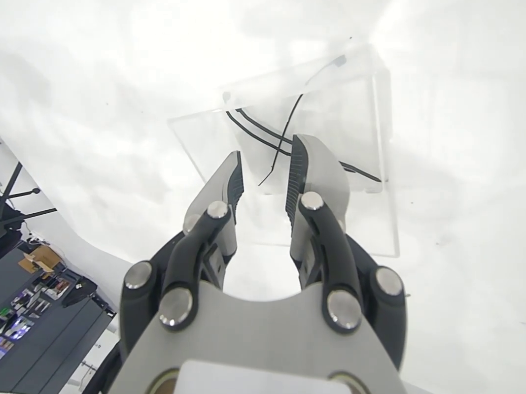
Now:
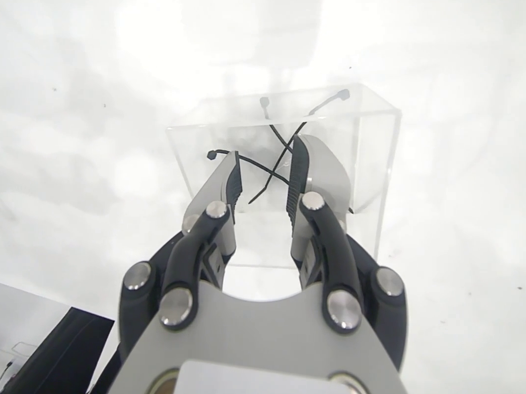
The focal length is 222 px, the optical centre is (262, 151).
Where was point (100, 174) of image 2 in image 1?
[151, 169]
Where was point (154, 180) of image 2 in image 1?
[190, 171]
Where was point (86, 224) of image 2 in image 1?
[151, 209]
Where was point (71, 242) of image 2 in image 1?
[145, 223]
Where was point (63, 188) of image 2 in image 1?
[130, 181]
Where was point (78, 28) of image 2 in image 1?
[109, 49]
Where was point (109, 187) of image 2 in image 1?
[160, 179]
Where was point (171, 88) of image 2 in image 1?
[186, 88]
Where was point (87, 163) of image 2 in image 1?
[141, 161]
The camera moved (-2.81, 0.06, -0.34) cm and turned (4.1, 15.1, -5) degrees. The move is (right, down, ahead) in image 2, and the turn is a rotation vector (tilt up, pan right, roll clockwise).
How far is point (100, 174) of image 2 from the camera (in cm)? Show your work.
Same point in image 1: (151, 169)
Lens distortion: small
Without the rotation = (151, 169) rotated by (-4.1, -15.1, 5) degrees = (61, 176)
Parallax in x = 61 - 100 = -39 px
Pixels from centre = 61 - 262 = -201 px
Depth = (focal length × move right - pixels from centre × move ahead) / parallax = (222 × (-2.81) - (-201) × (-0.34)) / (-39) = (-623.82 - 68.34) / (-39) = -692.16 / (-39) = 17.7 cm
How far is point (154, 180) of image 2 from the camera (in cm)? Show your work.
Same point in image 1: (190, 171)
Lens distortion: small
Without the rotation = (190, 171) rotated by (-4.1, -15.1, 5) degrees = (114, 181)
Parallax in x = 114 - 154 = -40 px
Pixels from centre = 114 - 262 = -148 px
Depth = (focal length × move right - pixels from centre × move ahead) / parallax = (222 × (-2.81) - (-148) × (-0.34)) / (-40) = (-623.82 - 50.32) / (-40) = -674.14 / (-40) = 16.9 cm
